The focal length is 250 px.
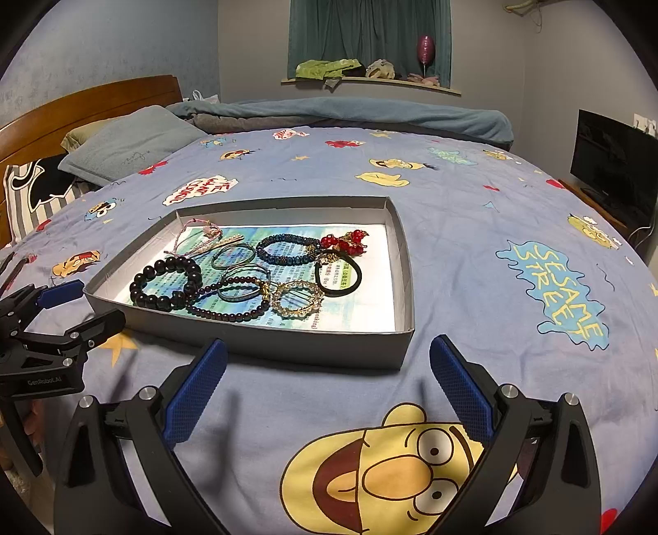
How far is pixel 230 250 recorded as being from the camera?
0.868ft

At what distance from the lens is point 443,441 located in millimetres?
103

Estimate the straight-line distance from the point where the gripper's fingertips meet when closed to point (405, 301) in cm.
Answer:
5.5

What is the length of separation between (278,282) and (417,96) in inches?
91.28

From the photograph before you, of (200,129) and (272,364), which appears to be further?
(200,129)

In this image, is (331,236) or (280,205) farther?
(280,205)

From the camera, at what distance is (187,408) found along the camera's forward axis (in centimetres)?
6.7

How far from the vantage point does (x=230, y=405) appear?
0.13 metres

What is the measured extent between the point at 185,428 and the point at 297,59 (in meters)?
2.57

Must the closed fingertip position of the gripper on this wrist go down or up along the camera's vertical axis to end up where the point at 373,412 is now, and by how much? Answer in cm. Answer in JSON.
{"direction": "down", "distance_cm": 3.9}

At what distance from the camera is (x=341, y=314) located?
0.581ft

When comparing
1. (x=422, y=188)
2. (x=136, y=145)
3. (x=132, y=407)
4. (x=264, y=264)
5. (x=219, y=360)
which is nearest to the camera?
(x=132, y=407)

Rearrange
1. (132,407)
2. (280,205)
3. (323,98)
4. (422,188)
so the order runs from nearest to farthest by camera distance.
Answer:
(132,407), (280,205), (422,188), (323,98)

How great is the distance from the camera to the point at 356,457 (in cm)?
10.2

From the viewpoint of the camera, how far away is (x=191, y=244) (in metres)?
0.28

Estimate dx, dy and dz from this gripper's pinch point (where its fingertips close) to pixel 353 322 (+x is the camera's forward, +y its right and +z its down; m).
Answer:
(0.040, 0.018, 0.000)

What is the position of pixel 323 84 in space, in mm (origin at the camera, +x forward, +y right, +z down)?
(1809, -21, -1646)

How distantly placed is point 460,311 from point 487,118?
1.19 meters

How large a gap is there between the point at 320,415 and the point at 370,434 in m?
0.03

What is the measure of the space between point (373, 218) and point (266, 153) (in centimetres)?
53.1

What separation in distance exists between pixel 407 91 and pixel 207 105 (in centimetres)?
165.0

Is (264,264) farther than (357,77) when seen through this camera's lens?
No

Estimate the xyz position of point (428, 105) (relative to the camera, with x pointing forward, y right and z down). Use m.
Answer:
(0.964, 0.499, -0.798)

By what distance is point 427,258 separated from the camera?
230mm

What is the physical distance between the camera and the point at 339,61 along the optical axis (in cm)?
165.0

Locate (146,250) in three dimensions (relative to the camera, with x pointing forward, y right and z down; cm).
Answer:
(26.1, -22.6, -2.4)

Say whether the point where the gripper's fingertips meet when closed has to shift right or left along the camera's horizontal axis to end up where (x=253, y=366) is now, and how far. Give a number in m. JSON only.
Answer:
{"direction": "left", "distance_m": 0.045}
